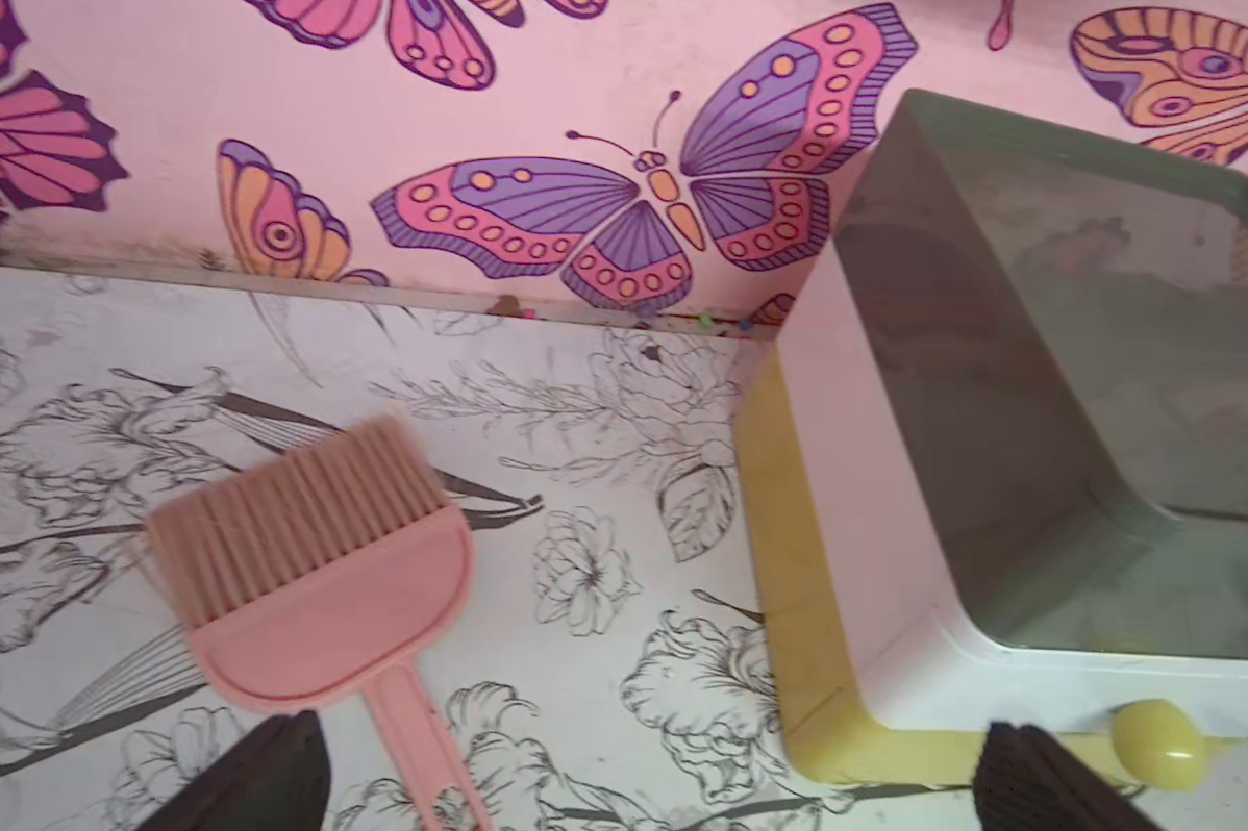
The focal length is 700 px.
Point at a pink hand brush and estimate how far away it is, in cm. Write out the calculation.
Location: (317, 559)
Edges: (276, 461), (419, 817)
Apparent span = √((419 - 276)² + (817 - 461)²) = 384 px
Real span ≈ 16.7 cm
Depth = focal length × real span / apparent span = 700 × 16.7 / 384 = 30.4 cm
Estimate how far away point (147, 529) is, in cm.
31.1
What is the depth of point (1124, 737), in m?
0.26
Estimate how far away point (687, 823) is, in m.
0.29
